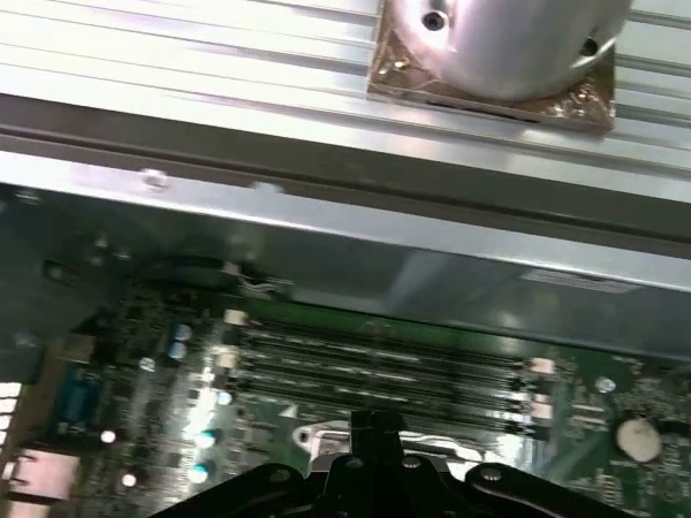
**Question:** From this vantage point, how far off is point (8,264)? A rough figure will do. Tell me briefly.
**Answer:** Point (8,264) sits 13 cm from the camera.

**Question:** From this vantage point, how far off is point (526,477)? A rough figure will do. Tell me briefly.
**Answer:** Point (526,477) sits 11 cm from the camera.

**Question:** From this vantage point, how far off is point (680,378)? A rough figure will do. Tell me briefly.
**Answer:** Point (680,378) sits 23 cm from the camera.

